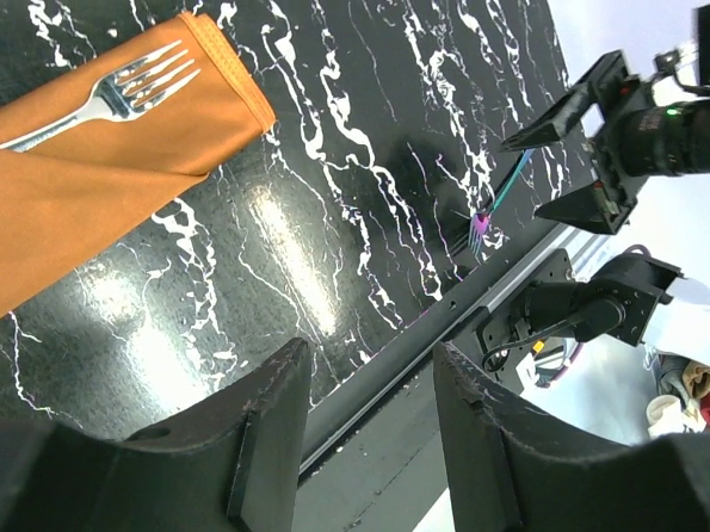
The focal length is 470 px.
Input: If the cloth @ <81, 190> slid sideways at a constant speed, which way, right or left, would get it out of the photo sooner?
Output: left
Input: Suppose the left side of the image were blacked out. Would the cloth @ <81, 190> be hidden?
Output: yes
